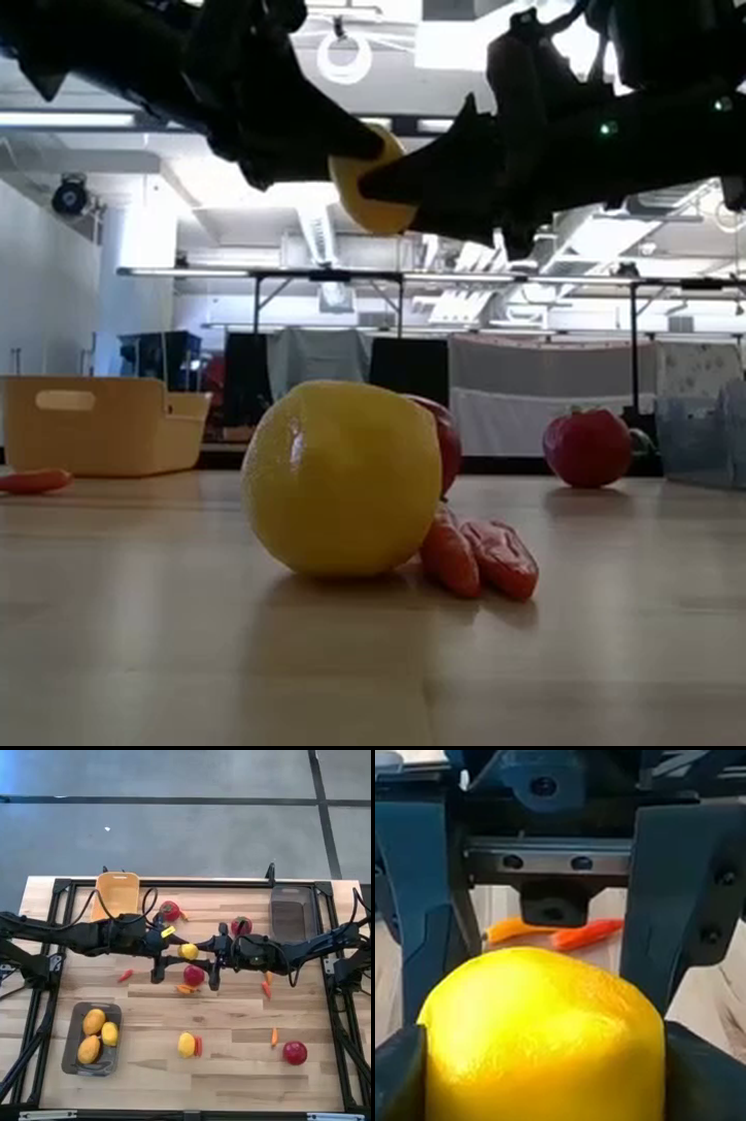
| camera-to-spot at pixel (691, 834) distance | 13.8 centimeters. |
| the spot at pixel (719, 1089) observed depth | 7.9 centimeters. |
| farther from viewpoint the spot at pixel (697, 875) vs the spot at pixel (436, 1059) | The spot at pixel (697, 875). |
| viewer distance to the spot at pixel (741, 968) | 40.5 centimeters. |
